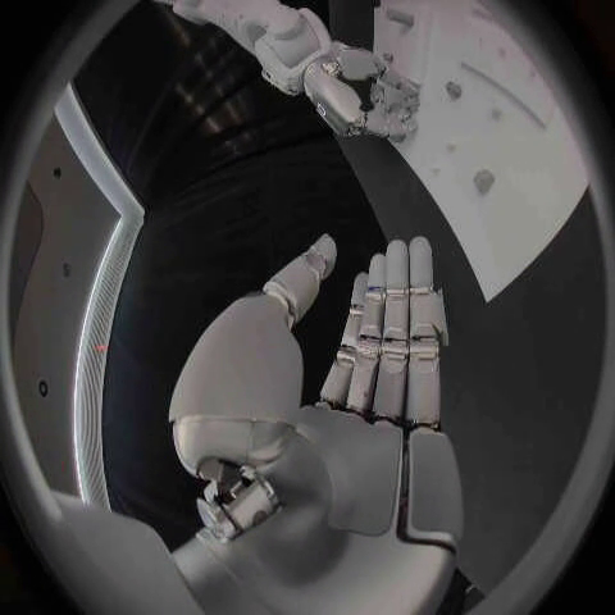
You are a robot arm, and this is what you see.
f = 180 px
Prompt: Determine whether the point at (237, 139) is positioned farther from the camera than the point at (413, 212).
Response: yep

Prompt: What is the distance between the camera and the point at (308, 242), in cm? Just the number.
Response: 84.7

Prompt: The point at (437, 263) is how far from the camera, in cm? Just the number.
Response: 23.3

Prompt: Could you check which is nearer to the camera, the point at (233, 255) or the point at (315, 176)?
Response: point at (233, 255)

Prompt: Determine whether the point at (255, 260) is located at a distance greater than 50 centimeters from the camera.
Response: yep

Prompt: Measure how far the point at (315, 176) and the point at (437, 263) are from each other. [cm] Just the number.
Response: 108.3

